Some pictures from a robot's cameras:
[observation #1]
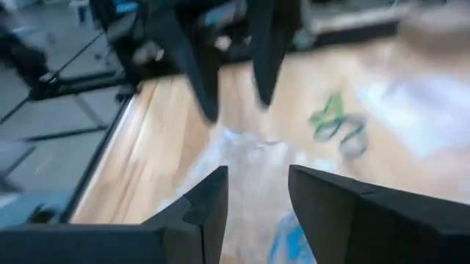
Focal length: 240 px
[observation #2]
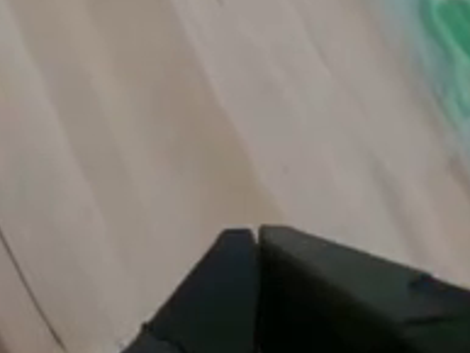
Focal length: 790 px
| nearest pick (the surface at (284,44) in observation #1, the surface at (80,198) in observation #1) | surface at (284,44) in observation #1 |
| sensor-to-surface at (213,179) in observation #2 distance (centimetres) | 21.6 |
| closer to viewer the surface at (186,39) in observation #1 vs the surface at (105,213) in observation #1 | surface at (186,39) in observation #1 |
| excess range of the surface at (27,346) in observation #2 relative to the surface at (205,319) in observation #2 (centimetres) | 11.1 |
